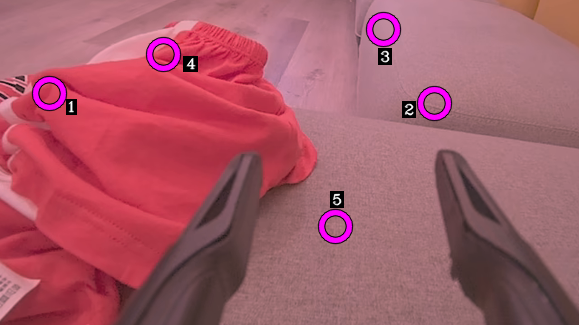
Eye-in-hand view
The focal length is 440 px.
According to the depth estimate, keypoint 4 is 0.321 meters from the camera.
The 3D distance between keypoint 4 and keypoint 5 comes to 0.170 meters.
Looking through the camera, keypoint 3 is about 1.056 meters away.
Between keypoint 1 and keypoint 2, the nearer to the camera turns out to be keypoint 1.
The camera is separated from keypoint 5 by 0.285 meters.
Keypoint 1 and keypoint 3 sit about 0.926 meters from each other.
